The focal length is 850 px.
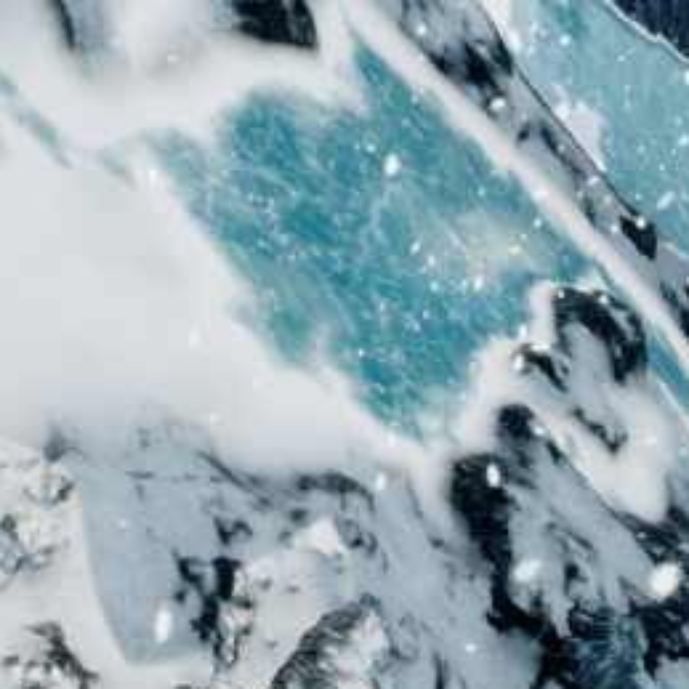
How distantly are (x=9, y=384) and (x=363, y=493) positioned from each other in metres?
2.21

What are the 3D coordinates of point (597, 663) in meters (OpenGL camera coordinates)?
(1.71, -2.17, -5.46)

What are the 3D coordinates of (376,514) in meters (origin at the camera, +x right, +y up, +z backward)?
(0.20, -1.10, -5.28)

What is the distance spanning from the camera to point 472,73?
437 inches

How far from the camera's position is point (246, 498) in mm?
4548

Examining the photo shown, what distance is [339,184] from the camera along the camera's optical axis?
810 centimetres

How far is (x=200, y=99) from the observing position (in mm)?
6925

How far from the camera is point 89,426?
14.0 ft

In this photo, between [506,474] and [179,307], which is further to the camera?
[506,474]

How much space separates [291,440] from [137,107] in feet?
8.58

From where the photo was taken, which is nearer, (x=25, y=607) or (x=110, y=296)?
(x=25, y=607)

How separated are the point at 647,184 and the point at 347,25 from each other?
875 cm

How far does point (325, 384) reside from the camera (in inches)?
241

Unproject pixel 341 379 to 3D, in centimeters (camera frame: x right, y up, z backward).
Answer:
(-2, -30, -632)

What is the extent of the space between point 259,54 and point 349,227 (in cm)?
159

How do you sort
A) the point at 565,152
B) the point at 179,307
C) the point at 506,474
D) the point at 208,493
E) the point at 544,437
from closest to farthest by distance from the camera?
1. the point at 208,493
2. the point at 179,307
3. the point at 506,474
4. the point at 544,437
5. the point at 565,152

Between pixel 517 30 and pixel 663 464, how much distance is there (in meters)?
8.94

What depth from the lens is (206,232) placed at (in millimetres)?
6210

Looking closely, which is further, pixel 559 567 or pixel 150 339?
pixel 559 567

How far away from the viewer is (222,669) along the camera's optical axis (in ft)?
12.2

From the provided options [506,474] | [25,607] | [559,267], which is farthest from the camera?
[559,267]

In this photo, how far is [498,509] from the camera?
239 inches

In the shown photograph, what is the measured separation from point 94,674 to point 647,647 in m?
4.31
